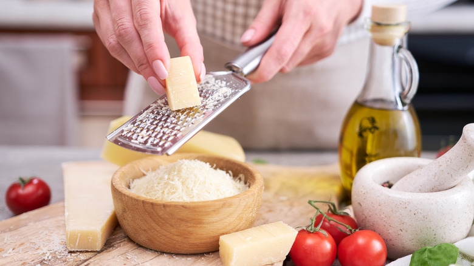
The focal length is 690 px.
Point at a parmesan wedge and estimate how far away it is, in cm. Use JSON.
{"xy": [88, 204], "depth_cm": 67.2}
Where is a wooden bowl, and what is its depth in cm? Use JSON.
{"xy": [184, 215], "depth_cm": 59.3}
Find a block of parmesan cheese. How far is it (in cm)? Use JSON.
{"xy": [189, 146], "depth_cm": 76.2}
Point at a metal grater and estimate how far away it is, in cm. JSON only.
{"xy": [191, 119], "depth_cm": 62.4}
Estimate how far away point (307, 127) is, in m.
1.055
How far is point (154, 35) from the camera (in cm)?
62.8
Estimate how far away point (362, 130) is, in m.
0.725
